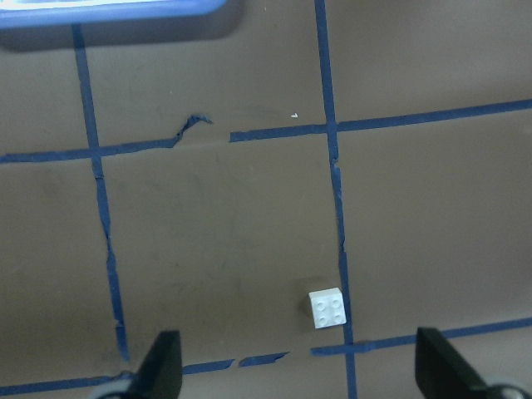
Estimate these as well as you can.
**Question:** gap between jaw tips and the block at pixel (327,301)?
Options: 110 mm | 51 mm | 236 mm
**Answer:** 236 mm

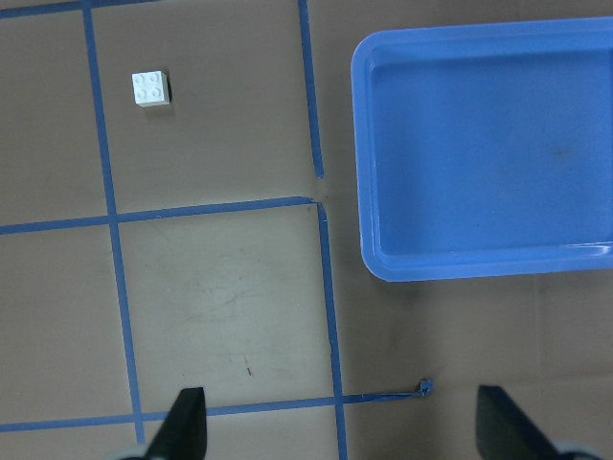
**Question:** gap between jaw tips and the block at pixel (149,85)?
Options: 428 mm | 874 mm
**Answer:** 428 mm

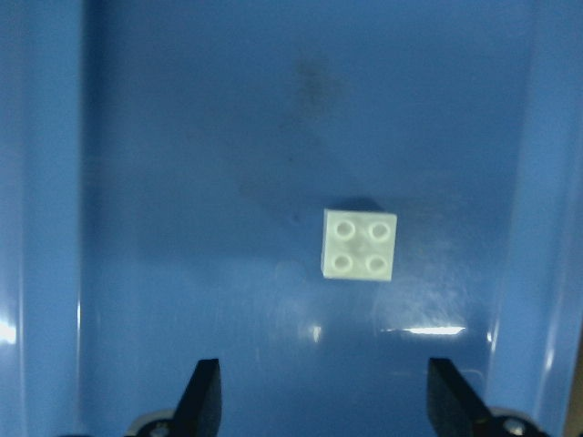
**Question:** gap between jaw tips and the block at pixel (359,238)?
Options: 11 mm | 73 mm | 20 mm | 38 mm
**Answer:** 73 mm

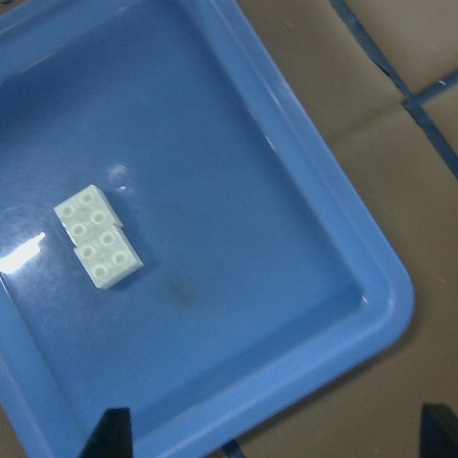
**Question:** gap between jaw tips and the block at pixel (107,256)?
Options: 187 mm | 295 mm | 75 mm | 119 mm
**Answer:** 187 mm

